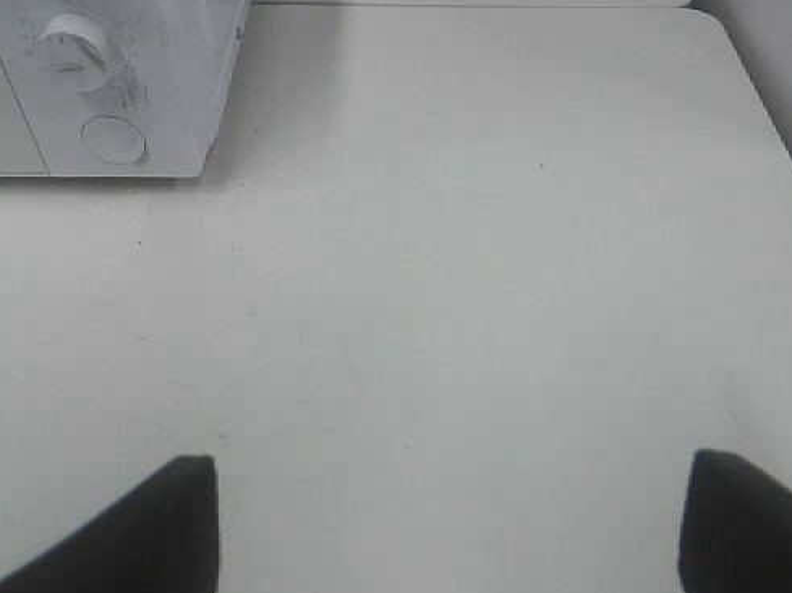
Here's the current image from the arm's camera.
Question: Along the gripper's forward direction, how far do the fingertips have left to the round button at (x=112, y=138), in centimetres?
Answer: 39.1cm.

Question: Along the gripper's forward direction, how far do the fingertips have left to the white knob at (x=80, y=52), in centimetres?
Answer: 34.5cm.

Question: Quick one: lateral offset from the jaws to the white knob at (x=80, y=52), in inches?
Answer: Left 7.3in.

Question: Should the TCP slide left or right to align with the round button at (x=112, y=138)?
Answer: Left.

